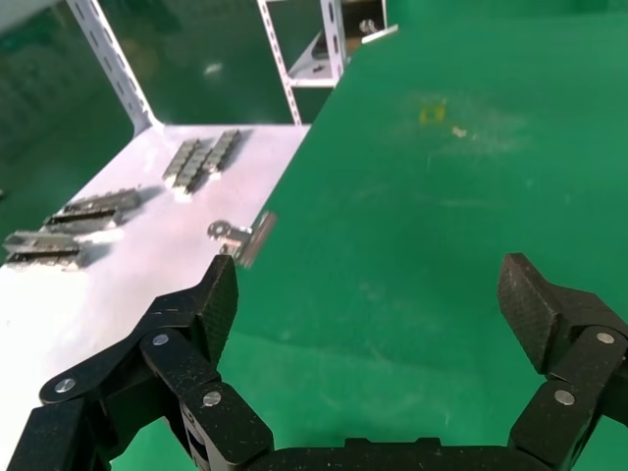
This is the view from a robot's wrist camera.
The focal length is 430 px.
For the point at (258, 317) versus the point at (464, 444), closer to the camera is the point at (464, 444).
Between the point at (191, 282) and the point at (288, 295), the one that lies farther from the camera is the point at (191, 282).
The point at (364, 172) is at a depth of 19 in.
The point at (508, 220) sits 15 in from the camera.
